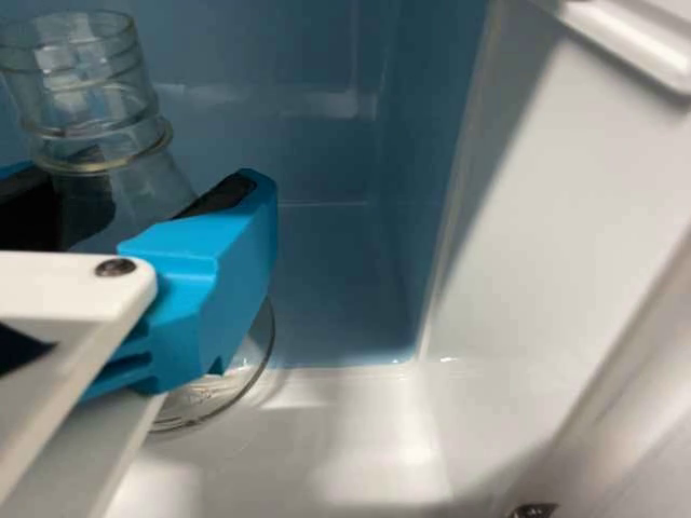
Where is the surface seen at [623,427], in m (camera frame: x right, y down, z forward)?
(0.055, 0.033, 0.093)

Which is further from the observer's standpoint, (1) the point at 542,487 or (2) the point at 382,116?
(2) the point at 382,116

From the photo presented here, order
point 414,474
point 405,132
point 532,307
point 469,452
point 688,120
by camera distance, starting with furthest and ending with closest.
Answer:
point 405,132
point 414,474
point 469,452
point 532,307
point 688,120

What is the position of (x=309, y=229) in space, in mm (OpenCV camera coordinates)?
(-19, -18, 275)

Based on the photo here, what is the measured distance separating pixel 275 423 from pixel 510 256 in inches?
4.70

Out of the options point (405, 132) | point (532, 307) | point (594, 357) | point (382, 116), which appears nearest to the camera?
point (594, 357)

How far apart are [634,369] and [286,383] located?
14.3cm

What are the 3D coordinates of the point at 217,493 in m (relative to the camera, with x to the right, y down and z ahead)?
(-0.044, 0.084, 0.170)

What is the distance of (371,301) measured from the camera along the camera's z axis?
0.773ft

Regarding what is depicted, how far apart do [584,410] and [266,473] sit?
0.121 meters

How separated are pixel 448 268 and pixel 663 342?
3.35 inches

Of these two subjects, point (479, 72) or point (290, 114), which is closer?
point (479, 72)

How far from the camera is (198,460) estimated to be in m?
0.178

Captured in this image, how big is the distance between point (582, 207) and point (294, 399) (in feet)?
0.472

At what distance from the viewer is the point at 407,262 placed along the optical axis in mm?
219

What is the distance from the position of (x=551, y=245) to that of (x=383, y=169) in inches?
7.08

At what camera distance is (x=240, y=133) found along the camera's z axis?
263 millimetres

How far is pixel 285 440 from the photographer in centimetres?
18.4

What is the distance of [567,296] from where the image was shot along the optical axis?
93 millimetres

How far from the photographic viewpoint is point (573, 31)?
8.5cm

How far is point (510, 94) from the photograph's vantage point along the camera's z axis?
112mm

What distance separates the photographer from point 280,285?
24.3cm

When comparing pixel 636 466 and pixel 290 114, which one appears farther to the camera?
pixel 290 114
